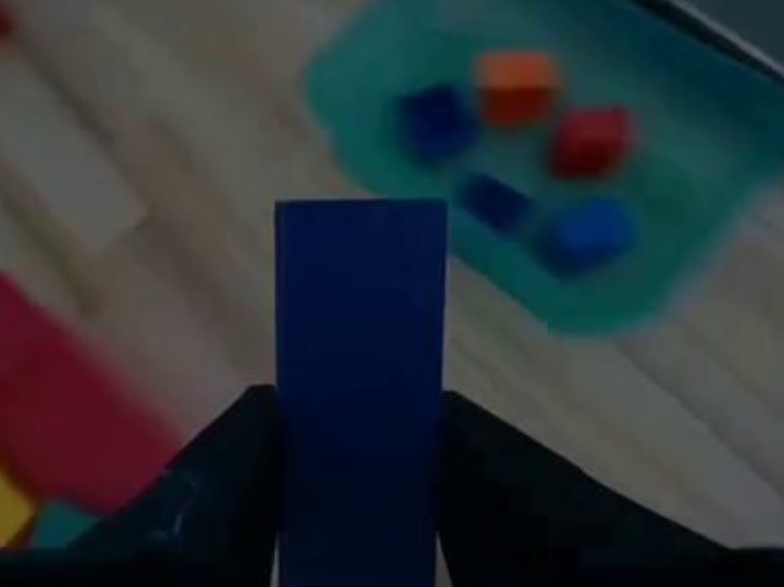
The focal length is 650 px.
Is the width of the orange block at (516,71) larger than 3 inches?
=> No.
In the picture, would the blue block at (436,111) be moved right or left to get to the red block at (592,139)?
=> Right.
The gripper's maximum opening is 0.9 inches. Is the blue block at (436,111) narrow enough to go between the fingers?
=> No.
